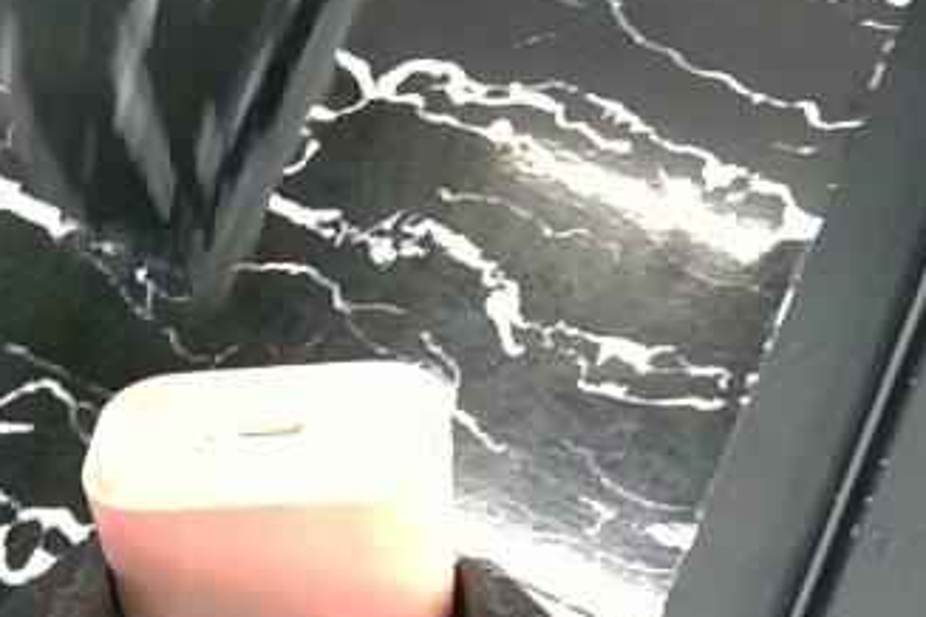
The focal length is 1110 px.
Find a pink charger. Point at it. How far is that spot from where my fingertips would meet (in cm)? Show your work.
Where the fingertips would meet: at (295, 587), depth ≈ 14.9 cm
Pink charger: at (270, 502), depth ≈ 11.9 cm
Forward = object depth - fingertip depth = 11.9 - 14.9 = -3.0 cm
Right of the fingertips ≈ -0.2 cm
Down from the fingertips ≈ -1.3 cm
Distance = √(forward² + right² + down²) = √((-3.0)² + (-0.2)² + (-1.3)²) = 3.3 cm
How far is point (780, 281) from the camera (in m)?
0.338
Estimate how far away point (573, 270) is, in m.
0.340
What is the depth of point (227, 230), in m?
0.077
